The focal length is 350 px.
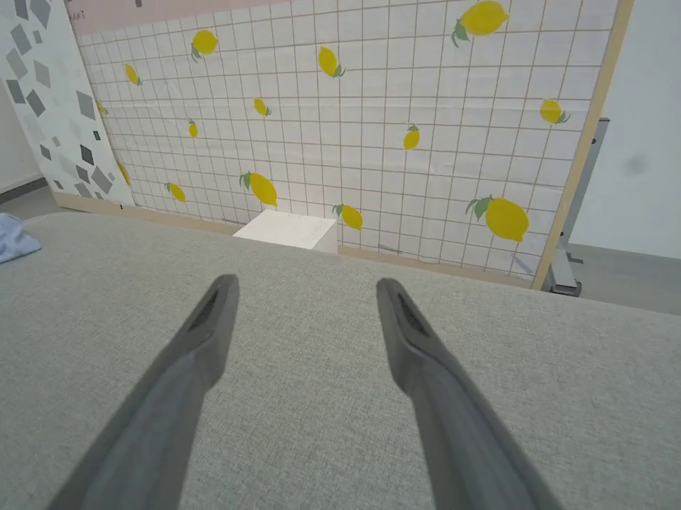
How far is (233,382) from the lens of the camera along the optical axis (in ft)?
0.706

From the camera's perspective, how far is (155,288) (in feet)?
0.987

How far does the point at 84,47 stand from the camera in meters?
0.900

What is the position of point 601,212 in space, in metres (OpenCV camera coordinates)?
(0.586, -0.096, 0.856)

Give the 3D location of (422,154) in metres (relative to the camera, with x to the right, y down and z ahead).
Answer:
(0.167, -0.208, 0.746)

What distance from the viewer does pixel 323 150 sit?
32.29 inches

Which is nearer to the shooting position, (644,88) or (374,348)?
(374,348)

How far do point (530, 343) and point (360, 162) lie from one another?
617 mm

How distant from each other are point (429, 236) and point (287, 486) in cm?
72.5

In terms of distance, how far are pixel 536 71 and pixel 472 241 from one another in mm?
338

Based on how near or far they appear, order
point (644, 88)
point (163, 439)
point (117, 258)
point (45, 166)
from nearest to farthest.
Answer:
point (163, 439), point (117, 258), point (644, 88), point (45, 166)

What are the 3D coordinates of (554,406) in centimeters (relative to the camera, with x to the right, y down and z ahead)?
(11.9, 8.5, 21.0)

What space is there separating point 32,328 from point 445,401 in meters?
0.330

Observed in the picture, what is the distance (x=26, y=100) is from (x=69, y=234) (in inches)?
45.59

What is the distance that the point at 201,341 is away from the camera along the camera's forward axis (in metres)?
0.083

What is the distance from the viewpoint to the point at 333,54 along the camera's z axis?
2.312 ft

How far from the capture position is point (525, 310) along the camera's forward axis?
28.8cm

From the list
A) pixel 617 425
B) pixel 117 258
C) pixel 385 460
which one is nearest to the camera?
pixel 385 460

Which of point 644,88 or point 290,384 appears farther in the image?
point 644,88

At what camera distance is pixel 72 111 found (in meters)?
1.041

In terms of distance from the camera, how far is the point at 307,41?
0.708 metres

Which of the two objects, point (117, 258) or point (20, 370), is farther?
point (117, 258)
